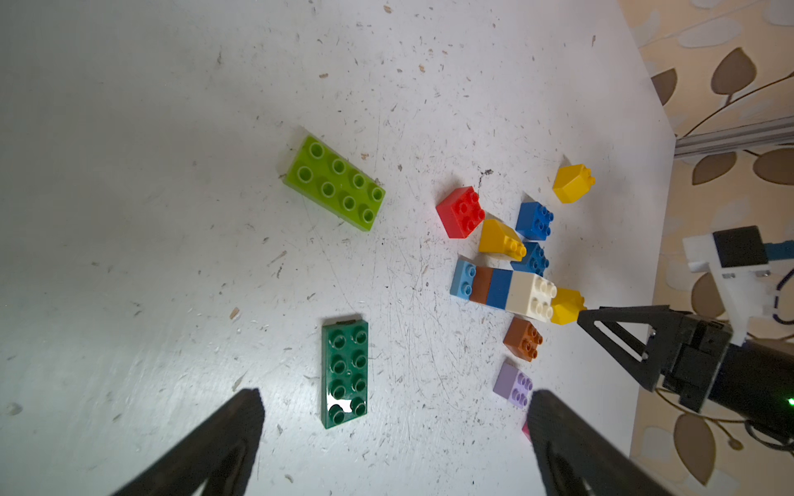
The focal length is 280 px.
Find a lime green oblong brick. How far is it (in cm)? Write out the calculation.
Pixel: (321, 176)
Opposite edges: (295, 157), (379, 209)
Span in the image = √((379 − 295)² + (209 − 157)²) = 99 px
Physical span ≈ 6.3 cm
Distance = focal length × physical span ÷ span in the image = 280 × 6.3 ÷ 99 = 17.8 cm
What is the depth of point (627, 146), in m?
0.48
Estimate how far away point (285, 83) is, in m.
0.17
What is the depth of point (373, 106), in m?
0.20
